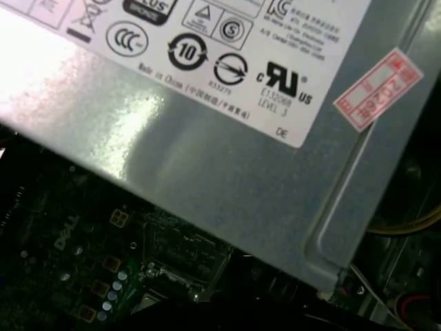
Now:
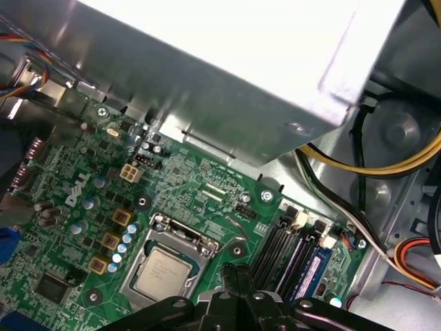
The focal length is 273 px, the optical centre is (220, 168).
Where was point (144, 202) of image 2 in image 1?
[135, 246]
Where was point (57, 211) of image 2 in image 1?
[45, 256]
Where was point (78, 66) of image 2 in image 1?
hidden
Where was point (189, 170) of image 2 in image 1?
hidden
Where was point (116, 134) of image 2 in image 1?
hidden
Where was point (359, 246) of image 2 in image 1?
[358, 293]
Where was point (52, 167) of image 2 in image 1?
[40, 209]
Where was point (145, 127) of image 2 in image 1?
hidden
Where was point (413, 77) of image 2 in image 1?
hidden
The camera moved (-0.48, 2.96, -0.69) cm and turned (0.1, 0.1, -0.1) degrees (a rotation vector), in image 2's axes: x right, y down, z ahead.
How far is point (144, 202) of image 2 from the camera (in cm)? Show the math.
Same point in image 1: (135, 246)
Lens distortion: small
Without the rotation = (135, 246) rotated by (-0.1, -0.1, 0.1) degrees = (134, 246)
Disparity in y = 246 − 202 = 44 px
Pixels from centre = 246 − 168 = 78 px
Depth = (focal length × move down − pixels from centre × move ahead) ÷ disparity = (273 × 2.96 − 78 × (-0.69)) ÷ 44 = (808.08 − (-53.82)) ÷ 44 = 861.9 ÷ 44 = 19.6 cm
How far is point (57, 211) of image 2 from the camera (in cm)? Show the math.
Same point in image 1: (45, 256)
Lens distortion: small
Without the rotation = (45, 256) rotated by (-0.1, -0.1, 0.1) degrees = (44, 256)
Disparity in y = 256 − 211 = 45 px
Pixels from centre = 256 − 168 = 88 px
Depth = (focal length × move down − pixels from centre × move ahead) ÷ disparity = (273 × 2.96 − 88 × (-0.69)) ÷ 45 = (808.08 − (-60.72)) ÷ 45 = 868.8 ÷ 45 = 19.3 cm
